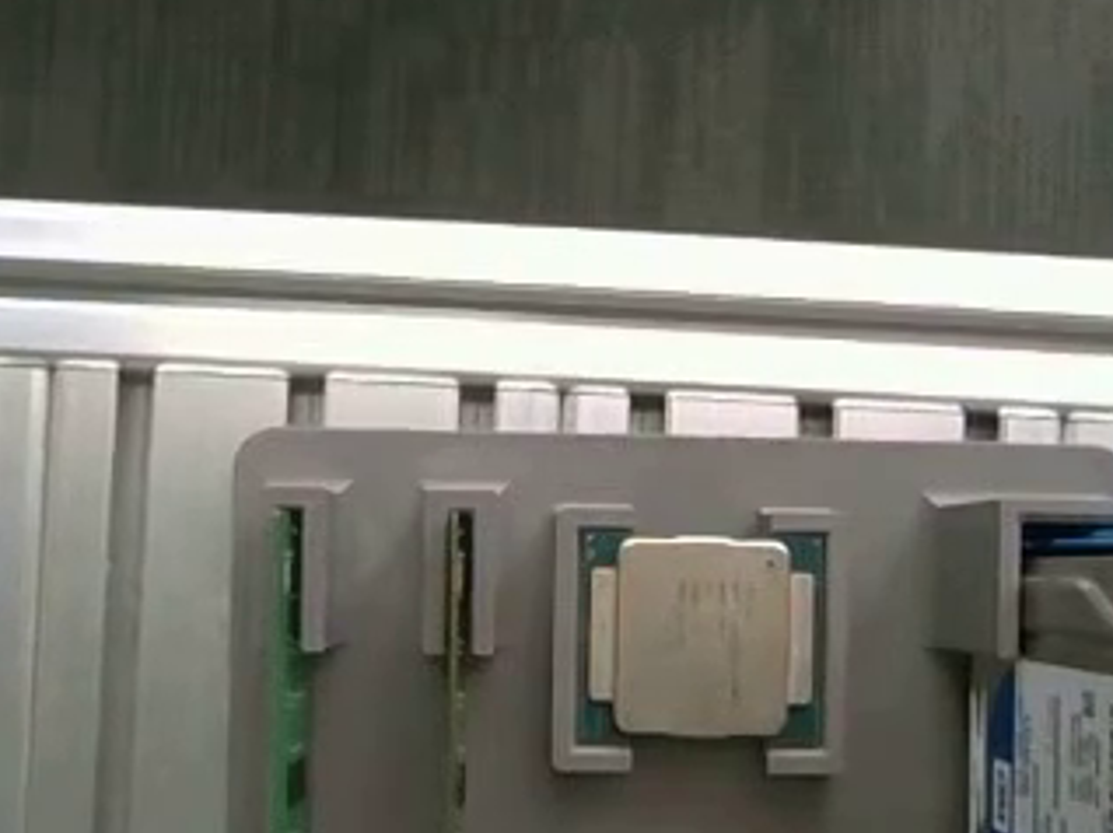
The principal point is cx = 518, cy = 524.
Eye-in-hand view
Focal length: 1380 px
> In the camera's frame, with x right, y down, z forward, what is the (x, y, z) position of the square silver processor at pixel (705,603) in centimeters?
(4.1, 1.7, 30.2)
